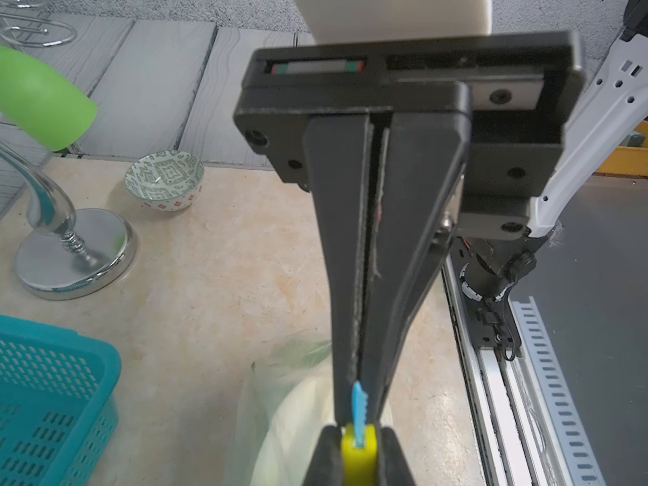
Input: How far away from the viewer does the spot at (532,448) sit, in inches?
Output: About 14.9 in.
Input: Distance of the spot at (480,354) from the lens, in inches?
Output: 17.5 in.
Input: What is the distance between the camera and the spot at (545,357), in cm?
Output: Looks like 44.4 cm.
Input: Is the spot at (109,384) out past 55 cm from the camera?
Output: No.
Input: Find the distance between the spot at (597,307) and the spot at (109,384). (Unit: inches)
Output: My estimate is 25.0 in.
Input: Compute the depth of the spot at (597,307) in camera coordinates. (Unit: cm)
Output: Its depth is about 49.4 cm.
